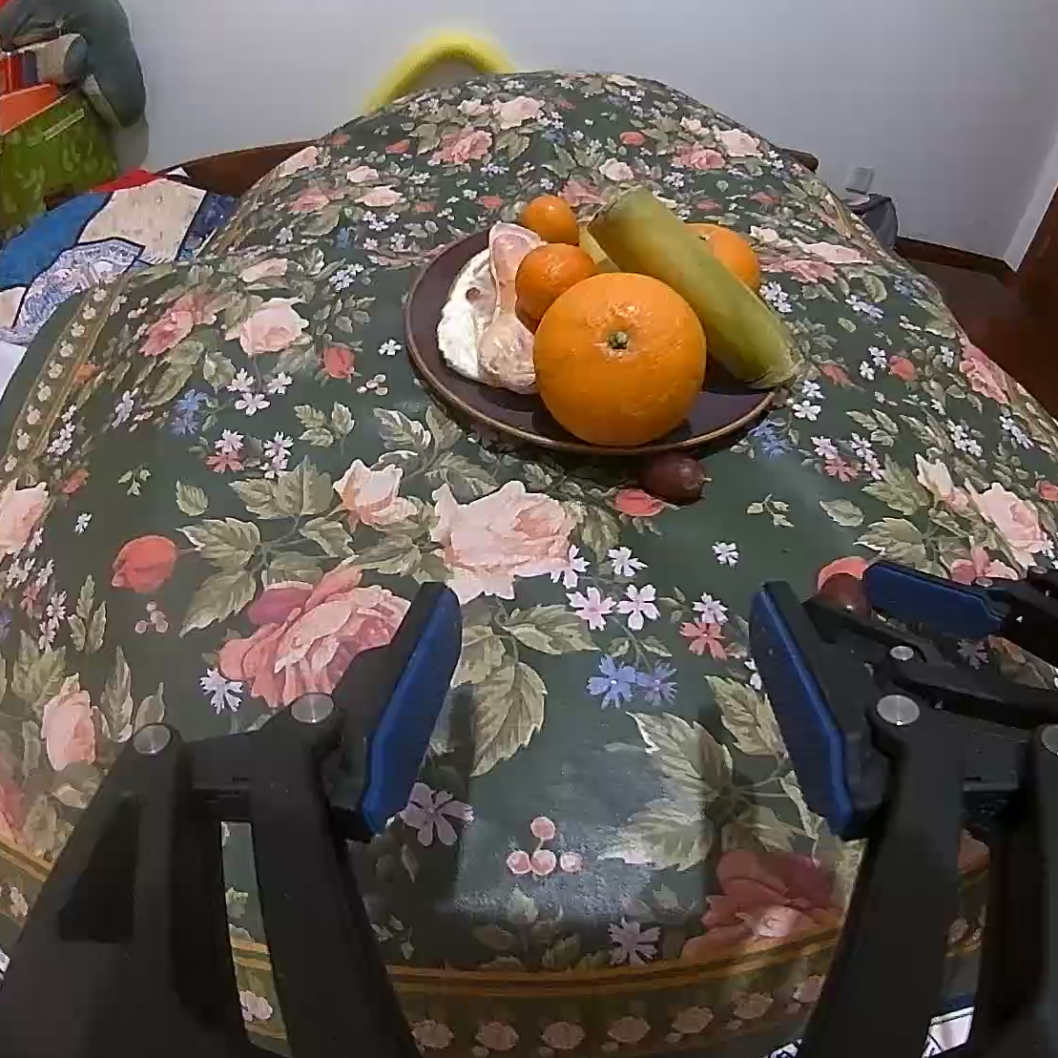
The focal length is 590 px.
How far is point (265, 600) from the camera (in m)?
0.165
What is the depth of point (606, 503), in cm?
22.5
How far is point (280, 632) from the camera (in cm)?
15.8
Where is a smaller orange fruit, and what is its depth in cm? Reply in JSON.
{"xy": [550, 218], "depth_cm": 29.2}
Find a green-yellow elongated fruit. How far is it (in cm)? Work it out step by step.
Location: (641, 236)
Opposite edges: (609, 204), (791, 378)
Span in the image = sqrt((791 - 609)^2 + (378 - 204)^2) = 252 px
True span: about 11.3 cm
Distance from the camera = focal length * true span / span in the image = 590 * 11.3 / 252 = 26.5 cm
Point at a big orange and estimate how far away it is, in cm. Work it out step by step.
Location: (619, 347)
Opposite edges: (620, 273), (620, 446)
Span in the image = 446 - 273 = 173 px
True span: about 6.4 cm
Distance from the camera = focal length * true span / span in the image = 590 * 6.4 / 173 = 21.8 cm
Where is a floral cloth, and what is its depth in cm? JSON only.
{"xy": [217, 494], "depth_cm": 19.0}
